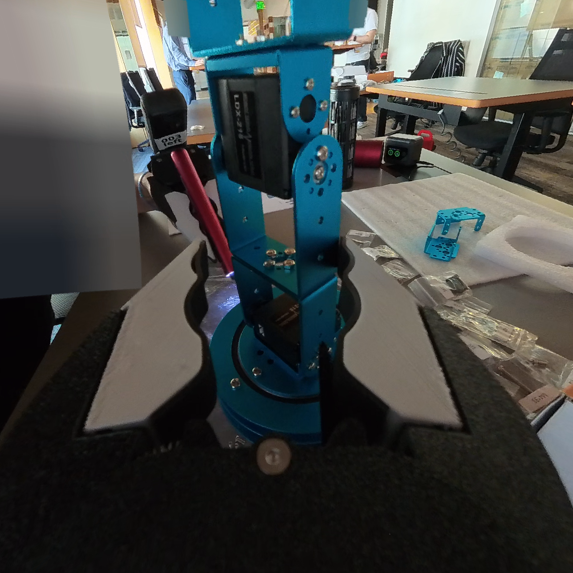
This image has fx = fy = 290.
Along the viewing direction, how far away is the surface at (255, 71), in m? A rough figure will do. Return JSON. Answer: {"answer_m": 0.09}
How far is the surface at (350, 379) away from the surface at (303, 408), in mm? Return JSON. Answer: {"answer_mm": 102}
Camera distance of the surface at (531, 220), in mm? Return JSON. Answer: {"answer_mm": 408}
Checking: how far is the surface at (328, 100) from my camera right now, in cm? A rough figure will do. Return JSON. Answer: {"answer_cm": 9}
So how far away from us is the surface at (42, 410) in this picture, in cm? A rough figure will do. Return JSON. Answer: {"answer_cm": 6}
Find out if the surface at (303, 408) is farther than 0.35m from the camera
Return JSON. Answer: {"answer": false}
